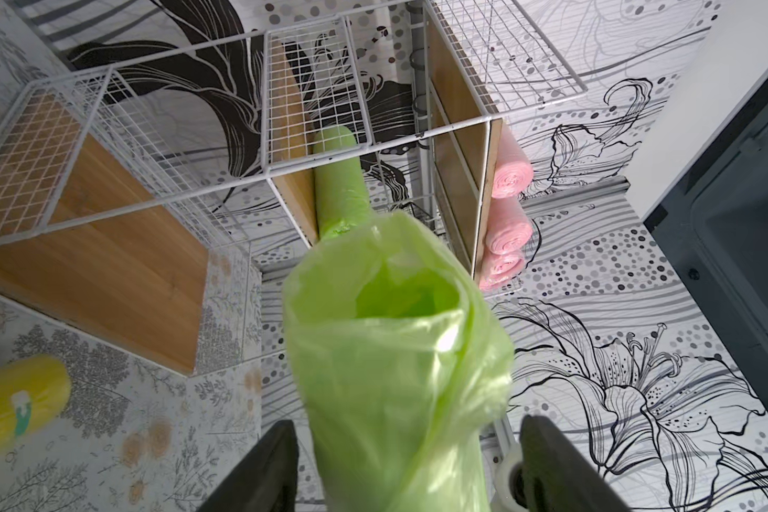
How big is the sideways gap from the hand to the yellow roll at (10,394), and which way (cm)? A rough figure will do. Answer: 26 centimeters left
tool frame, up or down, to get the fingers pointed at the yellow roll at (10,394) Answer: down
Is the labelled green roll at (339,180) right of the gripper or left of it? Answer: left
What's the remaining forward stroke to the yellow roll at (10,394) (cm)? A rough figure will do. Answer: 10 centimeters
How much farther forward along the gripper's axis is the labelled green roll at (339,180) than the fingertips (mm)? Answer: 252 millimeters
